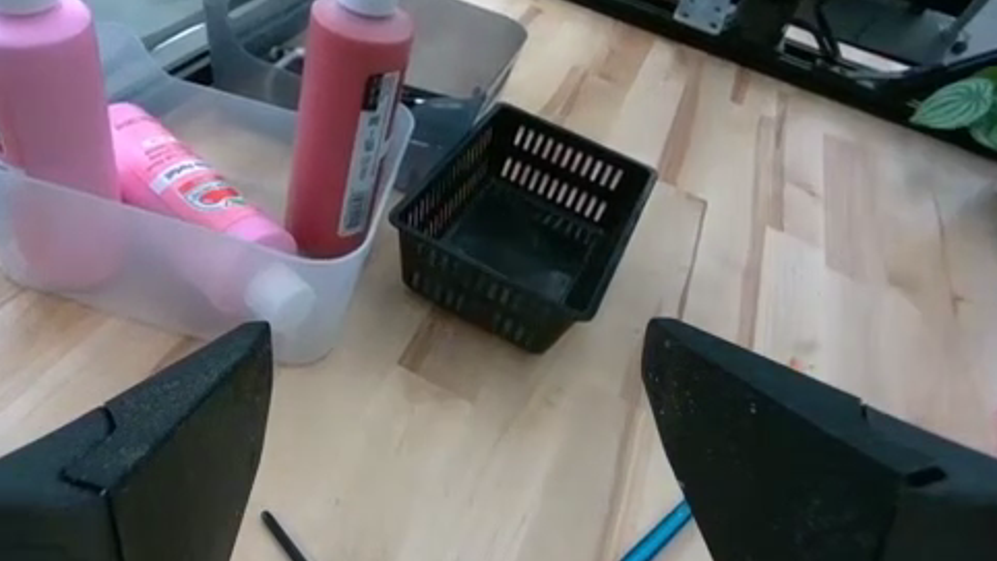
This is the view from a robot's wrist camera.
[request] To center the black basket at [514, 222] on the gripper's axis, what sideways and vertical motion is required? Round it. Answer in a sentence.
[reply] It's 6 centimetres to the right and 9 centimetres down in the gripper's frame.
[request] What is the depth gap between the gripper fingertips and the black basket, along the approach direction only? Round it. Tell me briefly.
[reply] 31 centimetres.
